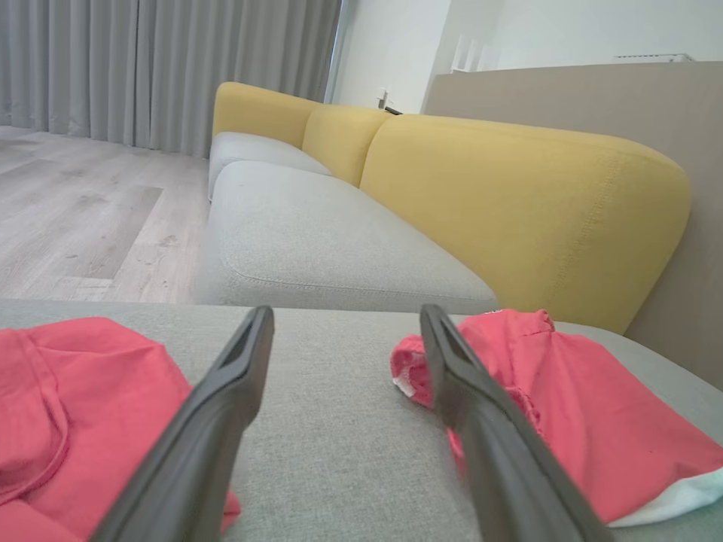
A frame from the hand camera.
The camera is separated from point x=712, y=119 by 77 centimetres.
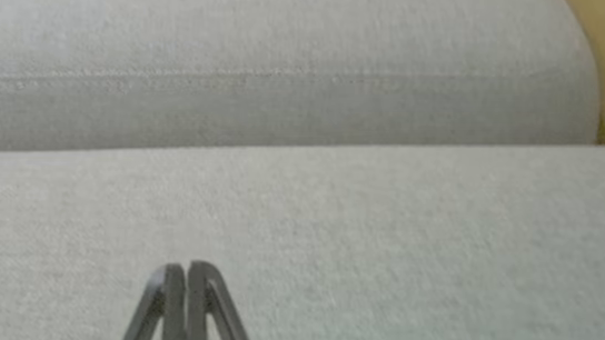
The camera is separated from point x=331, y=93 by 41 centimetres.
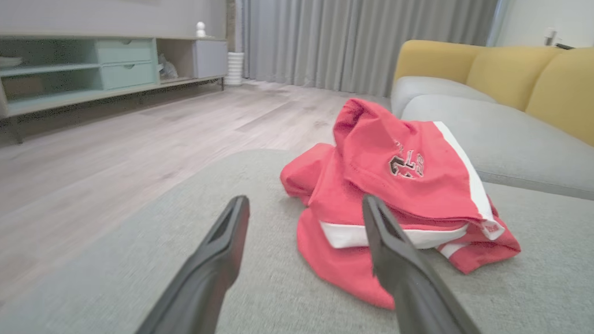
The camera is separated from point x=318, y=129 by 194 centimetres.
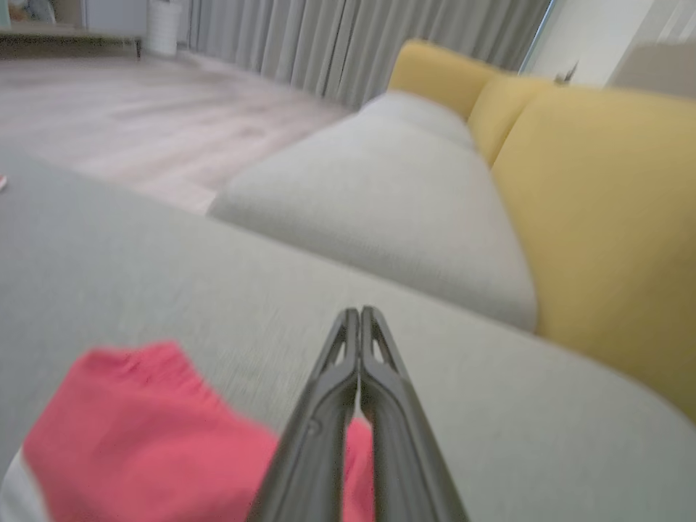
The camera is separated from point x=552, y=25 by 247 centimetres.
